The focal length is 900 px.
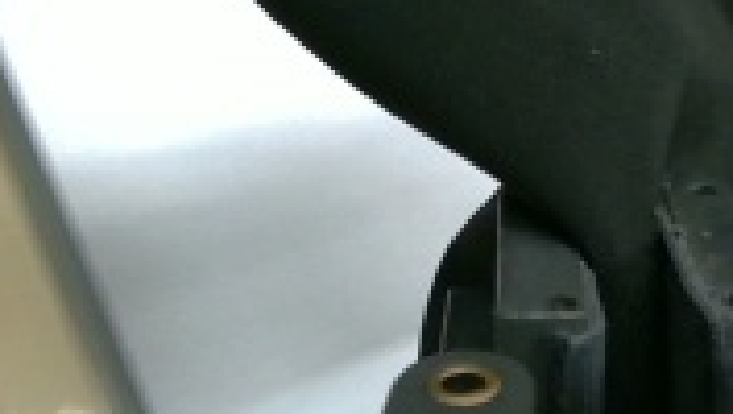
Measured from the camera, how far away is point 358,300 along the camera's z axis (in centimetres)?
31.4

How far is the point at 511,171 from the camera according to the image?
9.9cm

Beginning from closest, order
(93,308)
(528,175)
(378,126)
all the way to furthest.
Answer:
(528,175)
(93,308)
(378,126)

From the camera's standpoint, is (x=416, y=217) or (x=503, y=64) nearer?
(x=503, y=64)

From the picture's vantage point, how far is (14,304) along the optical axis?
0.224 meters

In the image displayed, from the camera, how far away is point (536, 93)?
101 mm

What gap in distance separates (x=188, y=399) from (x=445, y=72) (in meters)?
0.199

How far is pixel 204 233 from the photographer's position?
306 millimetres

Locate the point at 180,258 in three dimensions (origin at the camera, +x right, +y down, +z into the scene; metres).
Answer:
(-0.057, 0.016, 0.299)

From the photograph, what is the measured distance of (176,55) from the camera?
1.106 ft

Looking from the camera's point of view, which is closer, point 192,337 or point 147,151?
point 192,337

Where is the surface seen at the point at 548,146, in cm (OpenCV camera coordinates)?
(2.0, -0.7, 9.8)

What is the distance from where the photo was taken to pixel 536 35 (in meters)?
0.104

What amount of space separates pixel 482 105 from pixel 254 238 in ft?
0.716

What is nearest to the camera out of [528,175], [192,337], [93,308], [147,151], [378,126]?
[528,175]

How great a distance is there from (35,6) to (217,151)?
0.077 metres

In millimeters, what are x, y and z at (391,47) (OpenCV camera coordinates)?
(3, -18, 100)

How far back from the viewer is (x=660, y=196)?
103 mm

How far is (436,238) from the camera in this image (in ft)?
1.114

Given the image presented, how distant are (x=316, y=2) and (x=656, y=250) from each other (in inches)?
1.77

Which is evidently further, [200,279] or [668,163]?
[200,279]

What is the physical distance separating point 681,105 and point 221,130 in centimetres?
22.6

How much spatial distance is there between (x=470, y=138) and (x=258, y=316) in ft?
0.678
